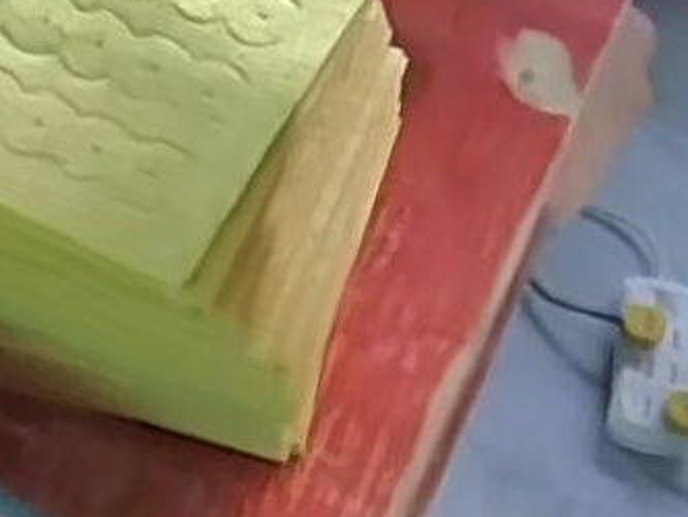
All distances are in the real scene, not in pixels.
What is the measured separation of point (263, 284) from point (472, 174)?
192 mm

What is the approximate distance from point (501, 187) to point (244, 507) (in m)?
0.171

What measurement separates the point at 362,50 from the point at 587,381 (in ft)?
3.623

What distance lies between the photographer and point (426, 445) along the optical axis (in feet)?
1.491

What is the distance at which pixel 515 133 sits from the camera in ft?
1.737

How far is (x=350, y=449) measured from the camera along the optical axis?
44.9 cm

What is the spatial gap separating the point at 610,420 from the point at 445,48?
3.160 feet

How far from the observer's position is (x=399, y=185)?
505 mm

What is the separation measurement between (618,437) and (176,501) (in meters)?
1.047

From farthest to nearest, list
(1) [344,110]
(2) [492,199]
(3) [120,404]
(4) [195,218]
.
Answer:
1. (2) [492,199]
2. (3) [120,404]
3. (1) [344,110]
4. (4) [195,218]

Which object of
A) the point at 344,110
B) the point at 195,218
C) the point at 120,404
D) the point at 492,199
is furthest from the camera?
the point at 492,199

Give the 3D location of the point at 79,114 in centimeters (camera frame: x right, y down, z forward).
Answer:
(-7.2, -3.9, 34.2)

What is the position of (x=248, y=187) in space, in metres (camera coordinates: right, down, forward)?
(-0.025, -0.018, 0.333)

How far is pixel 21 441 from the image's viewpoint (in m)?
0.437

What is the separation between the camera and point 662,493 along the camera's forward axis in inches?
55.37

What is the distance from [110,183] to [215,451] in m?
0.142

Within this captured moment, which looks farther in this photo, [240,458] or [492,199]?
[492,199]

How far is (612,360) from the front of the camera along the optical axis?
57.17 inches

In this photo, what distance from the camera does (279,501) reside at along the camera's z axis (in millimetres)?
439

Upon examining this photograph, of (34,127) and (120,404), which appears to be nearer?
(34,127)

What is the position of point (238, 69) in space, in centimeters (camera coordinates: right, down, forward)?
(-2.9, -5.2, 35.2)

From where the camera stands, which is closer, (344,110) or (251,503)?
(344,110)

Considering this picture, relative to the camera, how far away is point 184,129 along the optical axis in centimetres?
34.1
